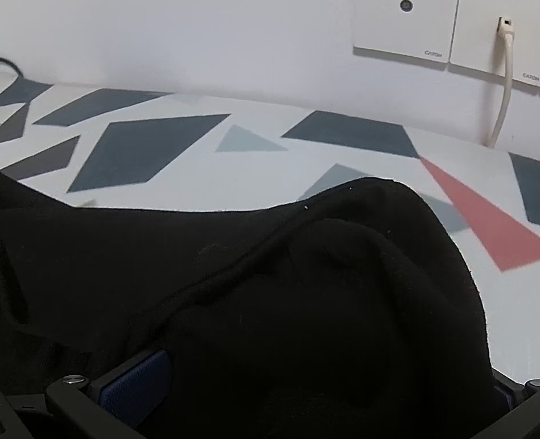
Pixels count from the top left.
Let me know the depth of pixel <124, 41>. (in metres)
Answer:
0.429 m
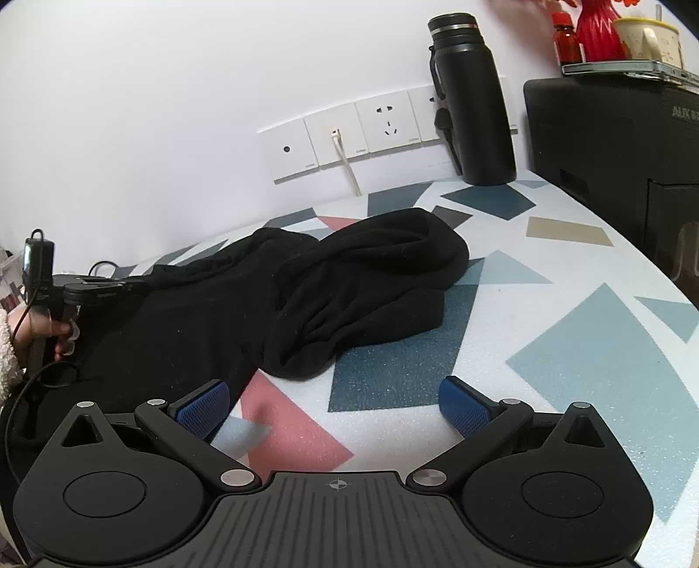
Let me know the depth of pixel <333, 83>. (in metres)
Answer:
0.385 m
